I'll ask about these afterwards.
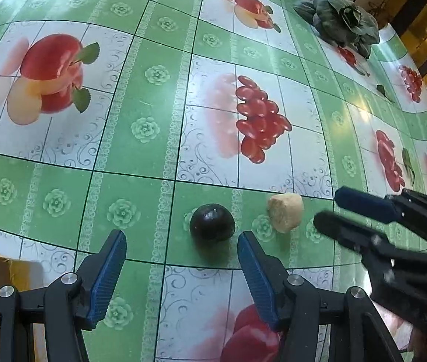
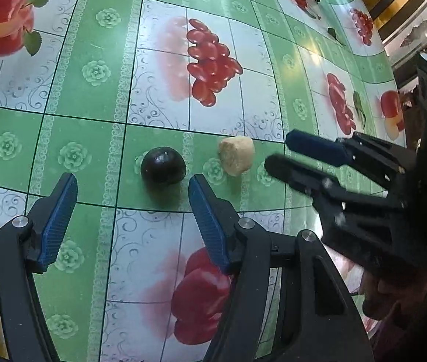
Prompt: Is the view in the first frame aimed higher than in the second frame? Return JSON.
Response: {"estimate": "yes"}

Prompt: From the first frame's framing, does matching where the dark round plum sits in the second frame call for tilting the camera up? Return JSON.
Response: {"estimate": "no"}

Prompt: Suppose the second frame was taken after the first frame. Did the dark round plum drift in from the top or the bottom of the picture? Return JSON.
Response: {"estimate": "the bottom"}

